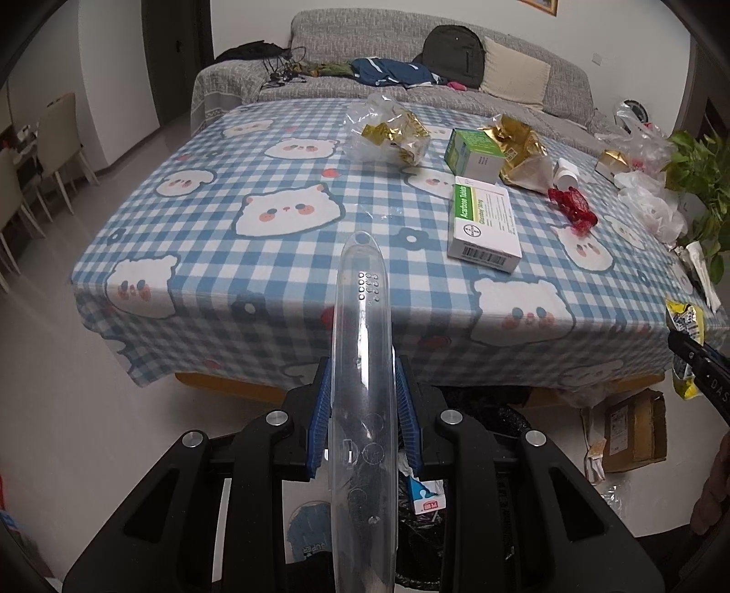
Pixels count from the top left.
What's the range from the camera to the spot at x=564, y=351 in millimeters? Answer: 229 mm
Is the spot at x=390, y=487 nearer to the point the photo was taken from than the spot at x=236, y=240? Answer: yep
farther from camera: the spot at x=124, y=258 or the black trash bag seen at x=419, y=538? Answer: the black trash bag seen at x=419, y=538
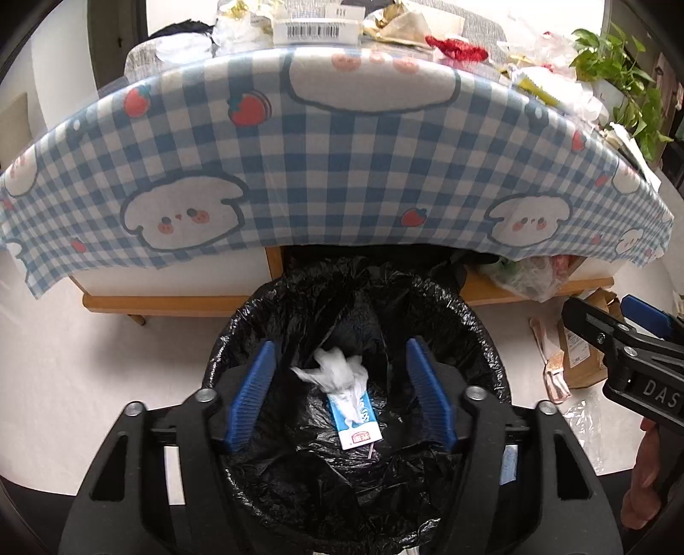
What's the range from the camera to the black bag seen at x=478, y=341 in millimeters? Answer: 235 mm
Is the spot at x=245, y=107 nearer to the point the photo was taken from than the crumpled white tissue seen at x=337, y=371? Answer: yep
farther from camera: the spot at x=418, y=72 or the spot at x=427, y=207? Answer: the spot at x=427, y=207
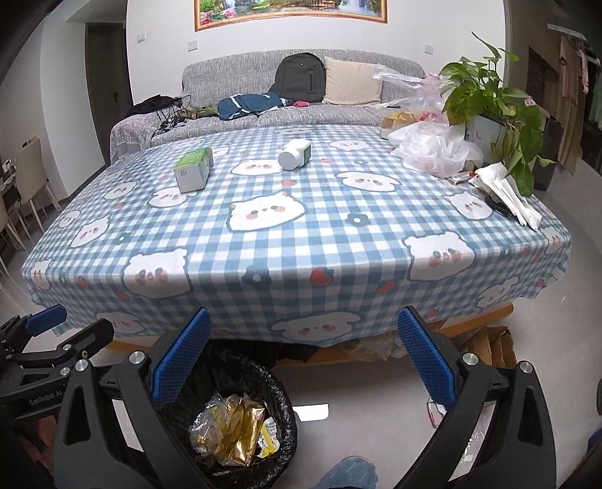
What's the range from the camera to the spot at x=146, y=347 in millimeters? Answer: 425 mm
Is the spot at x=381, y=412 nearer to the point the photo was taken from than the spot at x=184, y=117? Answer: yep
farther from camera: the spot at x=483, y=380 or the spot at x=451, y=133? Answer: the spot at x=451, y=133
